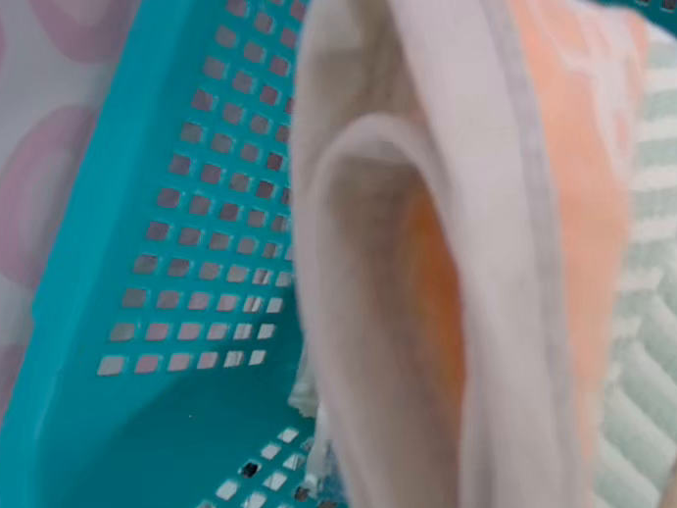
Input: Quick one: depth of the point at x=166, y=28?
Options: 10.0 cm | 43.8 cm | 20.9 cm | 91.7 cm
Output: 20.9 cm
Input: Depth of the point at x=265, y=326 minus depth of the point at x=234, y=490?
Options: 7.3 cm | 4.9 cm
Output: 4.9 cm
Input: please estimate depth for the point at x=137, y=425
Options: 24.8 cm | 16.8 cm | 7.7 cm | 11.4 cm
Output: 24.8 cm
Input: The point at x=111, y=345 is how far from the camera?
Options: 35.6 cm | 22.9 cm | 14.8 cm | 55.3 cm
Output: 22.9 cm
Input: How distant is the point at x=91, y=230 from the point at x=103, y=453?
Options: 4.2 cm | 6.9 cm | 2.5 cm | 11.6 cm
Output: 6.9 cm
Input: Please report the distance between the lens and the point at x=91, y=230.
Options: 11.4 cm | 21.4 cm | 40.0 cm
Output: 21.4 cm
